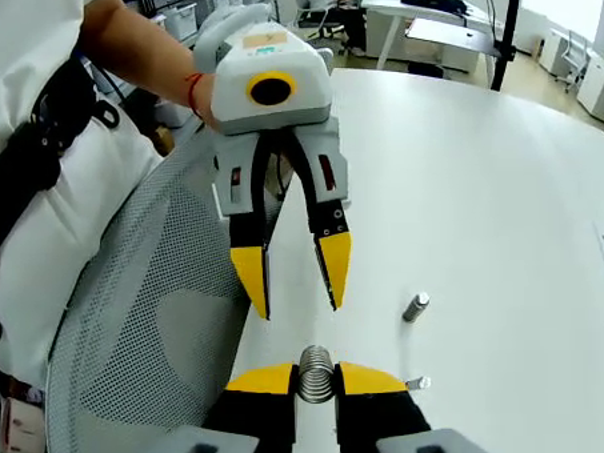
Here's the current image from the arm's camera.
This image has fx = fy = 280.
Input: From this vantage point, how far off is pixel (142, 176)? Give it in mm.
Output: 270 mm
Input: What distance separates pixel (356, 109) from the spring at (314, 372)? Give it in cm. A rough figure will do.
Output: 54 cm
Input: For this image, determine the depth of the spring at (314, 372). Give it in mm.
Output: 103 mm
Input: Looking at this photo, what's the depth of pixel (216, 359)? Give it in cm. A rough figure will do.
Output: 30 cm
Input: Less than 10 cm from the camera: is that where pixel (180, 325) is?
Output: No
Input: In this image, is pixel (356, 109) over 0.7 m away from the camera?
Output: No
